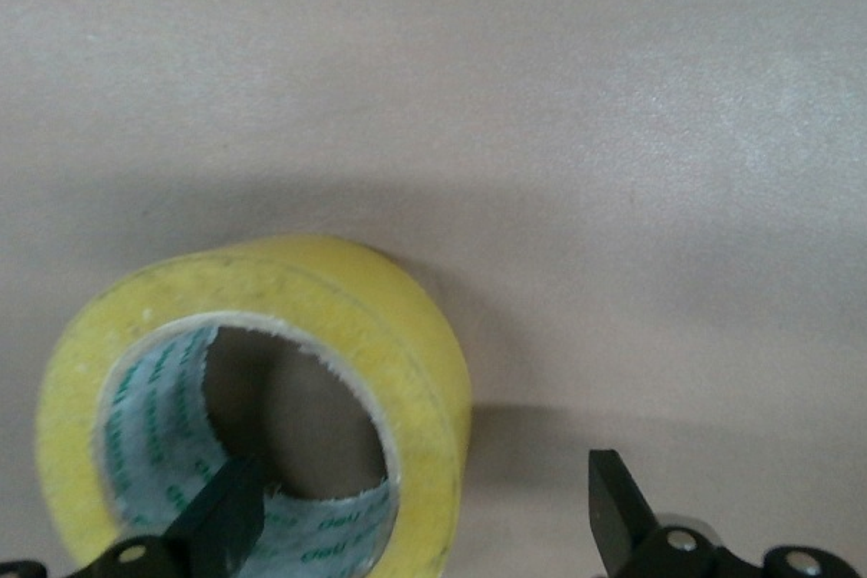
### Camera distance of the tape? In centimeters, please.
14.4

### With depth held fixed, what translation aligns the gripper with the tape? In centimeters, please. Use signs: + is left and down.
(7.7, -1.3)

